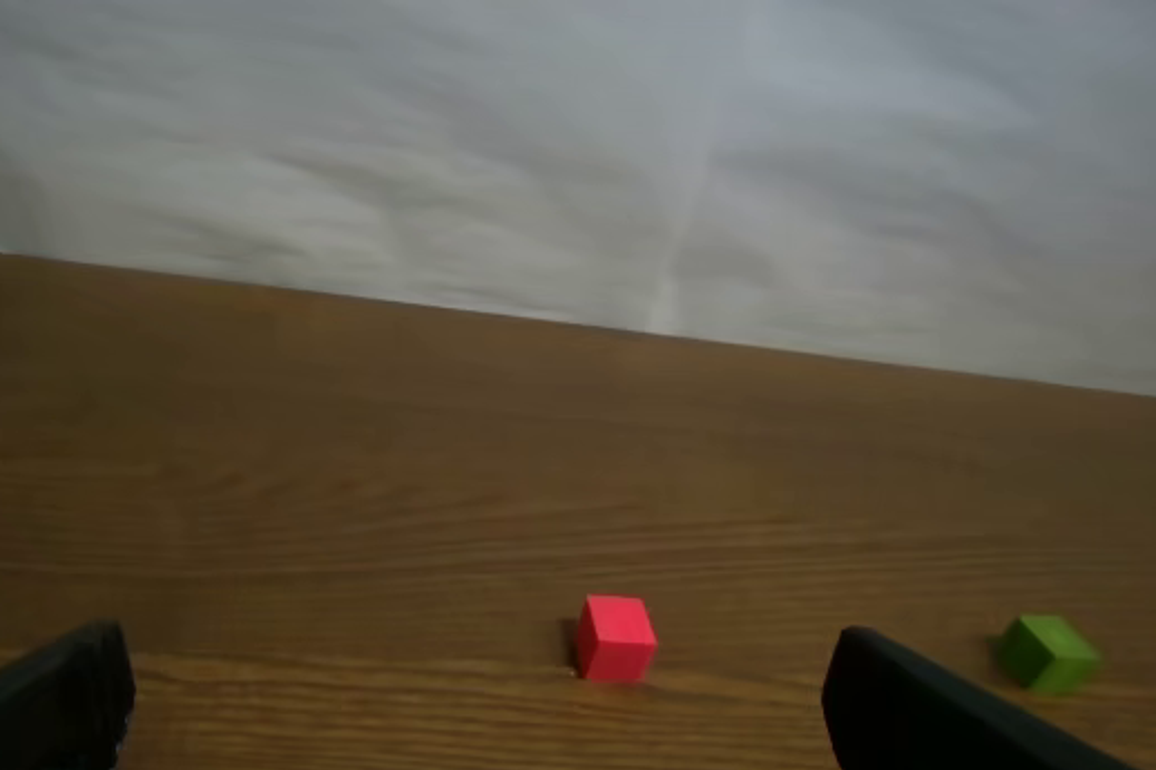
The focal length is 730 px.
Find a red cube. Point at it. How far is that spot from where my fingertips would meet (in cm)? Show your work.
Where the fingertips would meet: at (472, 670), depth ≈ 9.7 cm
Red cube: at (614, 632), depth ≈ 30.8 cm
Ahead = object depth - fingertip depth = 30.8 - 9.7 = 21.1 cm
Right of the fingertips ≈ 6.1 cm
Down from the fingertips ≈ 6.2 cm
Distance = √(ahead² + right² + down²) = √(21.1² + 6.1² + 6.2²) = 22.8 cm
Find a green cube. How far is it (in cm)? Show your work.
Location: (1047, 657)
Edges: (1019, 681), (1072, 627)
Span in pixels = √((1072 - 1019)² + (681 - 627)²) = 76 px
Actual span ≈ 3.9 cm
Depth = focal length × actual span / span in pixels = 730 × 3.9 / 76 = 37.5 cm
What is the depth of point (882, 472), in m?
0.525
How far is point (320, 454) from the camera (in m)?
0.427
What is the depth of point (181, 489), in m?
0.378
